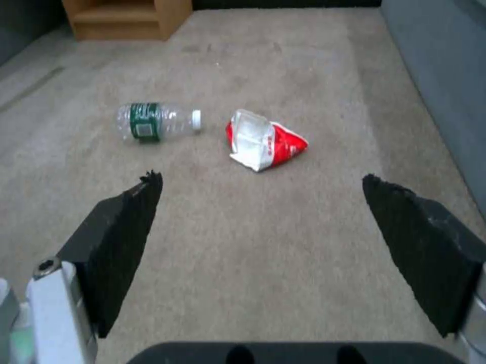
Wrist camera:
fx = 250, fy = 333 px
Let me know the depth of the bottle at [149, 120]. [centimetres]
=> ~51.1 centimetres
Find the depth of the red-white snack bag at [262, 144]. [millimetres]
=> ~458 millimetres
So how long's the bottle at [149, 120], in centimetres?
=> ~17.6 centimetres
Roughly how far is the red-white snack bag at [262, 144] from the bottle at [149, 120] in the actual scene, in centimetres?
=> ~24.0 centimetres
